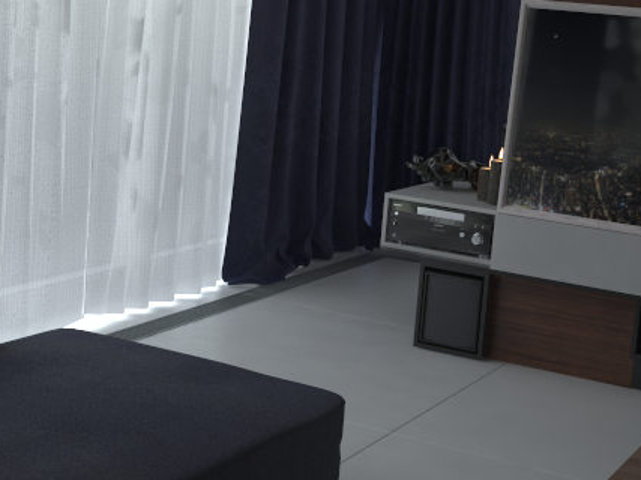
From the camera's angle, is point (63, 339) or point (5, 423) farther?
point (63, 339)

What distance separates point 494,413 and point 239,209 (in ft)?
5.51

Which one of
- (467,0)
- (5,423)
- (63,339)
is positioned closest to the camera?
(5,423)

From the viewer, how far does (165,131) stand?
4.64m

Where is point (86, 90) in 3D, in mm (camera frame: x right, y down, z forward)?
(-752, -481, 4259)

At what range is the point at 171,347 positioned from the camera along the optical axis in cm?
432

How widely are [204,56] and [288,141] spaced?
0.72 meters

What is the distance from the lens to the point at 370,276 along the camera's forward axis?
5592 mm

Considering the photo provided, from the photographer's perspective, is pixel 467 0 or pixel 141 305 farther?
pixel 467 0

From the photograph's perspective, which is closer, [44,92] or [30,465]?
[30,465]

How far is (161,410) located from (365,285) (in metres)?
2.76

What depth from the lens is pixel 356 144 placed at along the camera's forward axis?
19.3 ft

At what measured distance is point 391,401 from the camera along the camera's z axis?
12.9 ft

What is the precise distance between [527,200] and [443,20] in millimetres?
1797

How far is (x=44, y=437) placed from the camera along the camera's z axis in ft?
8.12

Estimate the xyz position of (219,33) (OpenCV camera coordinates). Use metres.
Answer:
(-0.37, -0.75, 4.82)

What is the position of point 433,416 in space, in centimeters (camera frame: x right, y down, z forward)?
(32, 50, 383)

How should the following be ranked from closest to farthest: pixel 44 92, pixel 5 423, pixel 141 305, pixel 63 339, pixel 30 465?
pixel 30 465 → pixel 5 423 → pixel 63 339 → pixel 44 92 → pixel 141 305

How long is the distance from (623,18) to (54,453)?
8.04 ft

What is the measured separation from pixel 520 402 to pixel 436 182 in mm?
1059

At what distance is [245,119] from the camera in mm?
5134

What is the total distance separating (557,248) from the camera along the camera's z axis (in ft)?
13.9

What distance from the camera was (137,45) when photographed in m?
4.38
